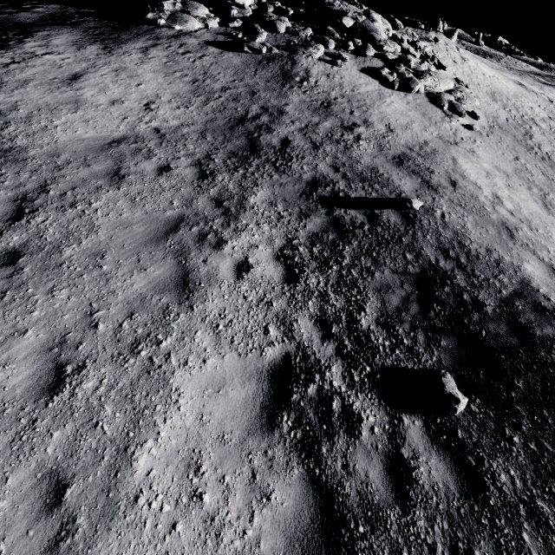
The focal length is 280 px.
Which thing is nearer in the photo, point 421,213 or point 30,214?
point 30,214

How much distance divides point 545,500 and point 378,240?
524 cm

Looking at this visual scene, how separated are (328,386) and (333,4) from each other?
21966 millimetres

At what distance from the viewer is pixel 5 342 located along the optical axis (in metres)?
4.00

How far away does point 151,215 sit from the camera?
6.33 metres

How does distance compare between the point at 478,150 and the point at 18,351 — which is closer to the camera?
the point at 18,351

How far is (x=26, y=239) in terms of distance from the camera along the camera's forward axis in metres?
5.38

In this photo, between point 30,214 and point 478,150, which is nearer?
point 30,214

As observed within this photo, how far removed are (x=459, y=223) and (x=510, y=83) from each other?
24192mm

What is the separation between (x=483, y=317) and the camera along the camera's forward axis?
589cm

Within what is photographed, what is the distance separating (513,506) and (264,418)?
3421 mm

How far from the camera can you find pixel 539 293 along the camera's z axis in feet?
20.9

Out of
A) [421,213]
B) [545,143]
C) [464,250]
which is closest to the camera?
[464,250]

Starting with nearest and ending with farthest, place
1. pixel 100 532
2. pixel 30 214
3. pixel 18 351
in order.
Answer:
1. pixel 100 532
2. pixel 18 351
3. pixel 30 214

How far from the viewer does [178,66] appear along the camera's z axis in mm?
11508

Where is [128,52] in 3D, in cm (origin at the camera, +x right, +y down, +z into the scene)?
(-611, -925, 1141)

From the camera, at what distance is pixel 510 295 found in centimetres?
634

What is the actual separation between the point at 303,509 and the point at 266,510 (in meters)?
0.45

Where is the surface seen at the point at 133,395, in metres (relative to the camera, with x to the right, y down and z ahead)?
(-1.92, 1.59, 3.72)

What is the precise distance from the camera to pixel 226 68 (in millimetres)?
12086

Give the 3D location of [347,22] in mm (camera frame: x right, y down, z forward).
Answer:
(3913, -14315, 15555)

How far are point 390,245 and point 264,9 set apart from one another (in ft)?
57.2

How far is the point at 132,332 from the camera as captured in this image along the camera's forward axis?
14.2 ft
